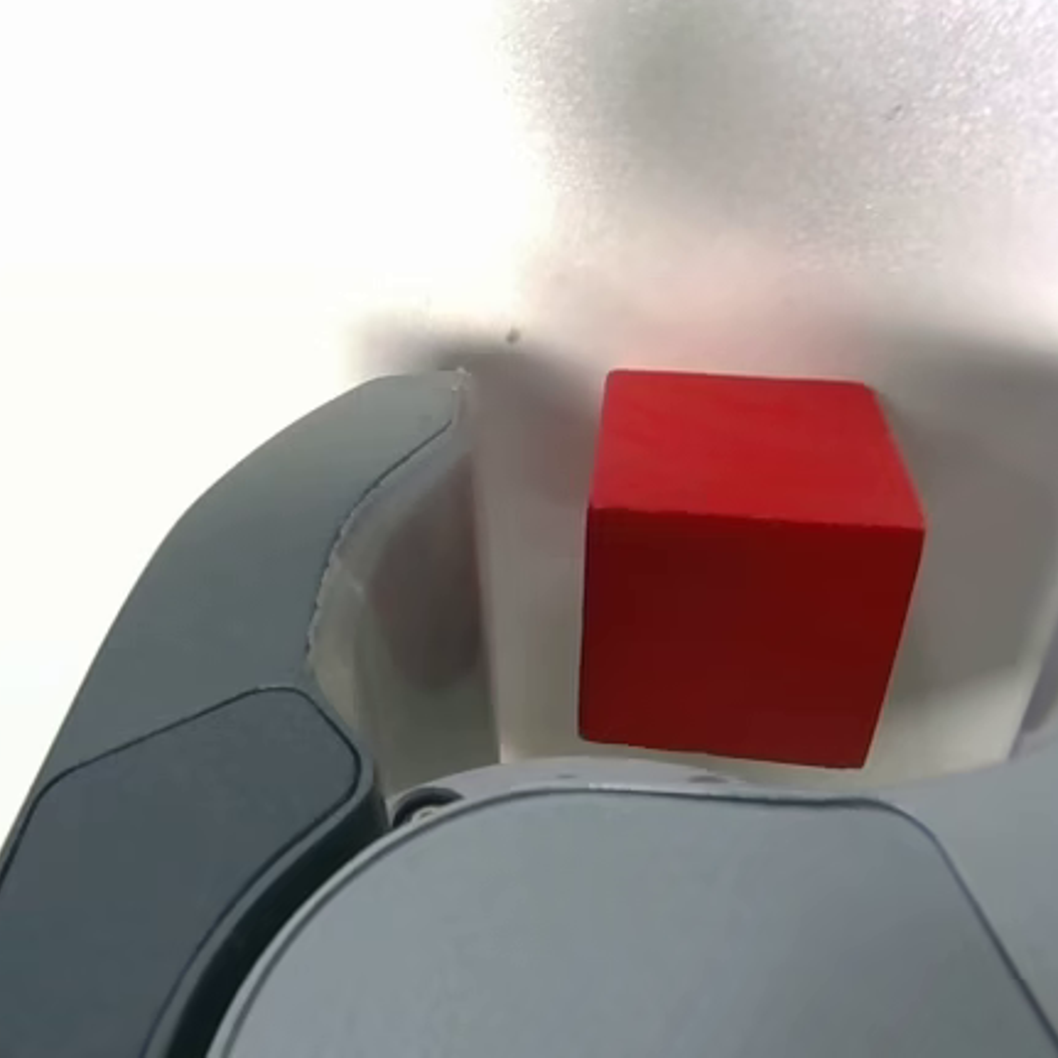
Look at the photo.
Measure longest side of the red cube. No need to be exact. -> 5 centimeters.
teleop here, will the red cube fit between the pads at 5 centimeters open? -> Yes.
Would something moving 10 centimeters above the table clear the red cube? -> Yes.
